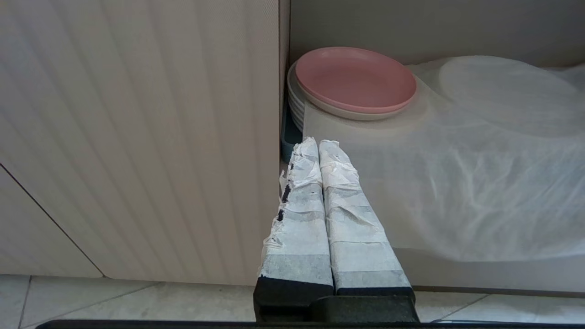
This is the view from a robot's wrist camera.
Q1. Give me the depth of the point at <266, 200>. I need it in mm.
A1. 446 mm

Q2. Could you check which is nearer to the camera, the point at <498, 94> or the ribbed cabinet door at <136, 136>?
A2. the ribbed cabinet door at <136, 136>

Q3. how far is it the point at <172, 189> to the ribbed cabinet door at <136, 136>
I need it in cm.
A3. 10 cm

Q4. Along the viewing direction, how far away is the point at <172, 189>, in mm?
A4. 429 mm

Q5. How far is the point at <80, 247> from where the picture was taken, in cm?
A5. 55 cm

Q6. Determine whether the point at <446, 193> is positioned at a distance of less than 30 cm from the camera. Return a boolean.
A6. false

